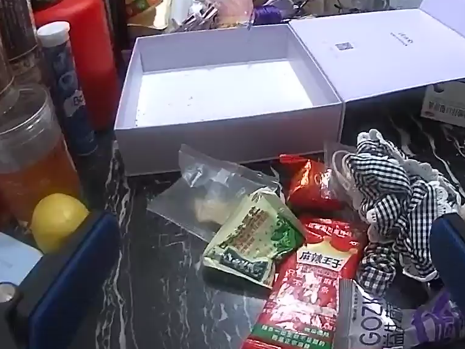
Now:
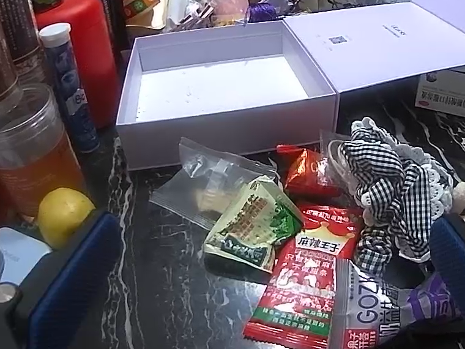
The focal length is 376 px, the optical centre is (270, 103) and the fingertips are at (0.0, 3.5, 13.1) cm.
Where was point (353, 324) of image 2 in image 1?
[355, 346]
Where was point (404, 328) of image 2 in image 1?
out of view
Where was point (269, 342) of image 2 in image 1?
out of view
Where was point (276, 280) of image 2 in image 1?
[276, 296]
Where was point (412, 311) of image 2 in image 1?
[416, 333]
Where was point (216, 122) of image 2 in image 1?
[218, 129]
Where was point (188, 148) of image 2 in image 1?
[188, 156]
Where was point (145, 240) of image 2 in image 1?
[143, 249]
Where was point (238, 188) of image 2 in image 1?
[239, 199]
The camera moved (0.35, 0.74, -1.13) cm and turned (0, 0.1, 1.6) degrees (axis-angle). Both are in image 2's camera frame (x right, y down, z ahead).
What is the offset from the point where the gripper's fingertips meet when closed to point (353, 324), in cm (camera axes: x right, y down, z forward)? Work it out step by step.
In image 1: (355, 346)
Lens distortion: too large to triangulate
Depth by eye ≈ 19.2 cm
Right of the camera ≈ 4.9 cm
Down from the camera ≈ 13.2 cm
From the fingertips = (right, down, depth) - fingertips = (4.9, 13.2, 19.2) - (0.0, 3.5, 13.1) = (4.9, 9.7, 6.1) cm
Between the fingers? no
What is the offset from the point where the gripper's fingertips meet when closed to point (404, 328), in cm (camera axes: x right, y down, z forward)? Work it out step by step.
In image 1: out of view, so can't triangulate
Depth by eye ≈ 18.4 cm
Right of the camera ≈ 8.0 cm
Down from the camera ≈ 13.4 cm
From the fingertips = (right, down, depth) - fingertips = (8.0, 13.4, 18.4) - (0.0, 3.5, 13.1) = (8.0, 9.9, 5.3) cm
Between the fingers? no
